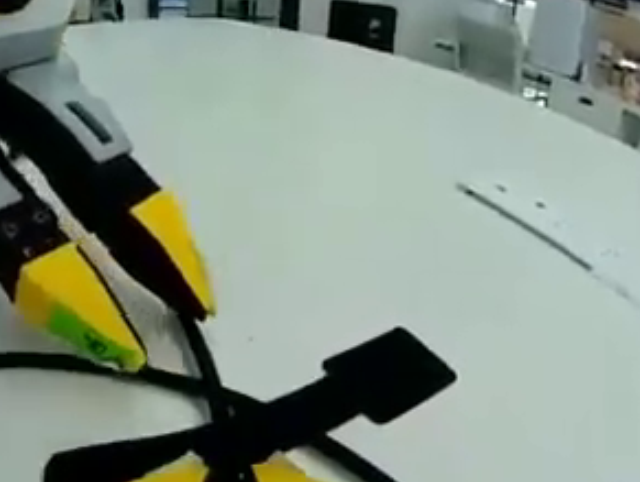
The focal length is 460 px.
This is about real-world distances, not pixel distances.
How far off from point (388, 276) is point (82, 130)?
0.510 ft

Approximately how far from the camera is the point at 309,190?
304 mm

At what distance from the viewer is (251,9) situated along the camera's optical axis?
5.687 m

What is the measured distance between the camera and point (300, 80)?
64.3 cm

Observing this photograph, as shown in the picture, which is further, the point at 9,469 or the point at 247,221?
the point at 247,221

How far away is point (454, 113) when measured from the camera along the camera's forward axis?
1.955 feet

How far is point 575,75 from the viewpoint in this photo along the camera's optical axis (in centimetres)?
188.6

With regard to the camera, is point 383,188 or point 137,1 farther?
point 137,1

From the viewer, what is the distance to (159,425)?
132 mm

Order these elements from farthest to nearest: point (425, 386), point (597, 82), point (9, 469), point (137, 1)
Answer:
point (137, 1) → point (597, 82) → point (425, 386) → point (9, 469)

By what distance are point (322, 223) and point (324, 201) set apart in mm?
32

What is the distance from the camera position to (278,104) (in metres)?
0.502

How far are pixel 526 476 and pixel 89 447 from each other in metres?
0.143

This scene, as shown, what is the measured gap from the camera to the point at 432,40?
8.570 ft

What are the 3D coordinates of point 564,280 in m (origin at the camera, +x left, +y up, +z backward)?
(-0.151, -0.024, -0.254)

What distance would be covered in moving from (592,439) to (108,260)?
9.00 inches

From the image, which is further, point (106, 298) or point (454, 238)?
point (454, 238)

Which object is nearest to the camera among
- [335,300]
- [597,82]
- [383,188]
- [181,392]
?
[181,392]

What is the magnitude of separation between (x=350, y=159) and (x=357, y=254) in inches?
5.77

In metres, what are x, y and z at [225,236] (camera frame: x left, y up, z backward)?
(0.049, 0.002, -0.238)

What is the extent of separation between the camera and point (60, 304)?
4.75 inches

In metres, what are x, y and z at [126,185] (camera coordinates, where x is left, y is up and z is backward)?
(0.071, 0.021, -0.160)

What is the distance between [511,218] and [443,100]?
398mm
